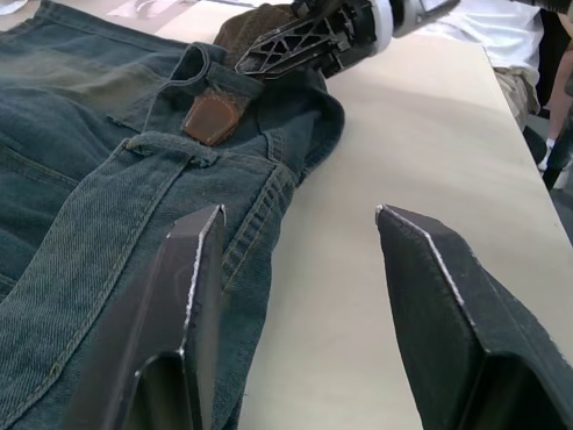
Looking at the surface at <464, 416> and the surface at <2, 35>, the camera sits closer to the surface at <464, 416>.
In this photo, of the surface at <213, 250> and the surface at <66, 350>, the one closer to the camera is the surface at <213, 250>.
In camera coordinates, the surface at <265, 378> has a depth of 19.9 cm.
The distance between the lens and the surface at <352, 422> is 18.8 cm.
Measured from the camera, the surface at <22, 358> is 16.4 cm away.
